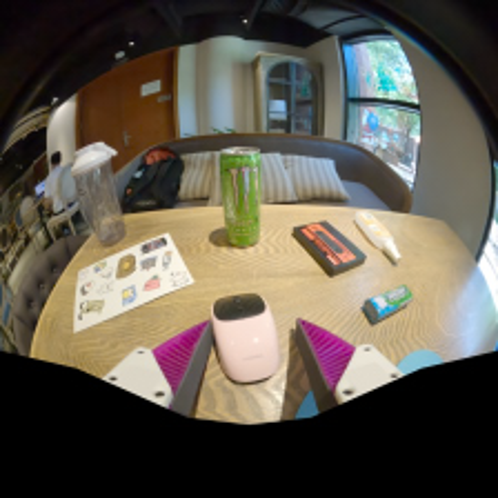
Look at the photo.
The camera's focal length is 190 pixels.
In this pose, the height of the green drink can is 0.150 meters.
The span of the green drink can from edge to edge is 0.051 meters.
